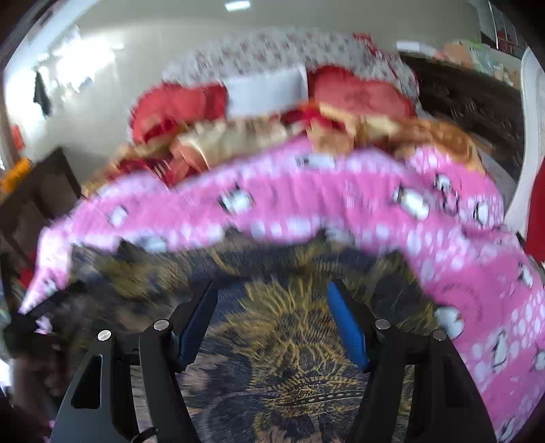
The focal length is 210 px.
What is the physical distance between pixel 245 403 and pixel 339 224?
0.167m

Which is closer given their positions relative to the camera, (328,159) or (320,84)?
(328,159)

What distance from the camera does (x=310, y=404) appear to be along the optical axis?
0.331 feet

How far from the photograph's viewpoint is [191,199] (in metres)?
0.234

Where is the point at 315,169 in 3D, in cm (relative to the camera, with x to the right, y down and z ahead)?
(5.0, -7.0, 23.5)

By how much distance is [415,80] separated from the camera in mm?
602

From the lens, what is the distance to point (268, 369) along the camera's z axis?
0.396 ft

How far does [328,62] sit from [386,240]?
2.587 ft

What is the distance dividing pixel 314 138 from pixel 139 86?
1176mm

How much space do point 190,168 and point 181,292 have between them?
0.181 meters

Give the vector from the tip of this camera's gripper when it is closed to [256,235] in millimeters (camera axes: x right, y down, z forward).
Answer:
(-15, -31, 44)

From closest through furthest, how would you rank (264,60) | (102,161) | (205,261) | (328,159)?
(205,261) → (328,159) → (264,60) → (102,161)

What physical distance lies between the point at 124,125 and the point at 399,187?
57.47 inches

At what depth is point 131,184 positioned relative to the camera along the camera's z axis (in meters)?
0.287

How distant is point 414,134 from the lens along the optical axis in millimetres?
307

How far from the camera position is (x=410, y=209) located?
0.187 meters

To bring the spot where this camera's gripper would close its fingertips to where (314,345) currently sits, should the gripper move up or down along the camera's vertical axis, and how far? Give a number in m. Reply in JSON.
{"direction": "down", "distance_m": 0.042}

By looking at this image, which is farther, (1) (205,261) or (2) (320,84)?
(2) (320,84)

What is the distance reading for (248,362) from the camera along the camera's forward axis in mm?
126

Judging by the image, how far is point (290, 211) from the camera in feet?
0.623

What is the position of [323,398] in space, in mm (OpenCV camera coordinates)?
(33, 111, 101)

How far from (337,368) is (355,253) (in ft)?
0.276

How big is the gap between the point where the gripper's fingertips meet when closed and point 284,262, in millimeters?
31

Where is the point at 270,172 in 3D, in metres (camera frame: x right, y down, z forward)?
(-0.003, -0.067, 0.245)

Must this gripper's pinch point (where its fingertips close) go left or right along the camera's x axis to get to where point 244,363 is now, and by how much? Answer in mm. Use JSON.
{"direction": "left", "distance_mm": 21}

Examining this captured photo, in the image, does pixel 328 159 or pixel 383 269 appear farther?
pixel 328 159

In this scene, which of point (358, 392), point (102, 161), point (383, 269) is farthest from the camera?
point (102, 161)
